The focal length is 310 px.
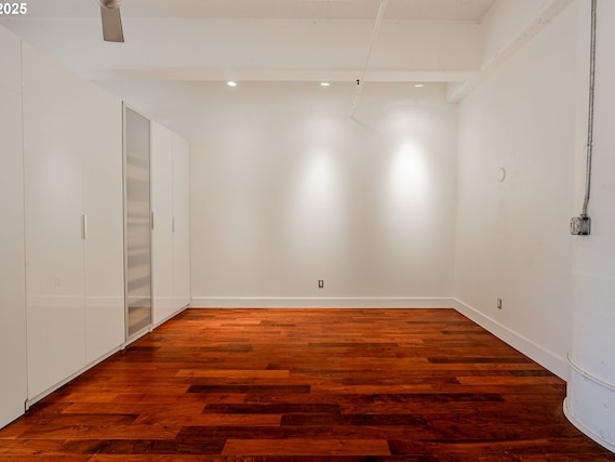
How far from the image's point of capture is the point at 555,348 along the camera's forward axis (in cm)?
250

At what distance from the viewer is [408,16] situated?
11.1 feet

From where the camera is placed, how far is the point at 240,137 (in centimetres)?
460

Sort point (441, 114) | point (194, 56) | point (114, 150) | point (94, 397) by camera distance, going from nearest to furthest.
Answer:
point (94, 397), point (114, 150), point (194, 56), point (441, 114)

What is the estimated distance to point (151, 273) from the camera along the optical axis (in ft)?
12.0

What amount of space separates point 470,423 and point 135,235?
3371 millimetres

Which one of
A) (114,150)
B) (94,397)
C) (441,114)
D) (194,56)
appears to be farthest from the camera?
(441,114)

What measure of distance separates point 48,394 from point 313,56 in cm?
383

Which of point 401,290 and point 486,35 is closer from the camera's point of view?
point 486,35

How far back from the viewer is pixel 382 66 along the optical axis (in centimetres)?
346

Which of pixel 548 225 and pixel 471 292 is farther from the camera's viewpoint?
pixel 471 292

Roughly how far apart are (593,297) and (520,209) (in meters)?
1.42

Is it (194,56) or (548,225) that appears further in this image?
(194,56)

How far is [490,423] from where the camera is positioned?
1889 mm

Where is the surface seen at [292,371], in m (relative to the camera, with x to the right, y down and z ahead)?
(-0.12, 1.18, 2.64)

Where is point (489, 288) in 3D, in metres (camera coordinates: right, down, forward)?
(2.12, 0.67, 3.55)

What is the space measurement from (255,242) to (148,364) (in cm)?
214

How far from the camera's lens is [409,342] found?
3230 mm

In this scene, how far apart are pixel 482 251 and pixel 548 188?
1265mm

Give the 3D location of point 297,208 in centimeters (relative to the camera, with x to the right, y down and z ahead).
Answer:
(-13, -33, 460)

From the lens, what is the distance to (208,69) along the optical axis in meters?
3.57

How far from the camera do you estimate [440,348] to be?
120 inches

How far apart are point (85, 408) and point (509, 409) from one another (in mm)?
2837
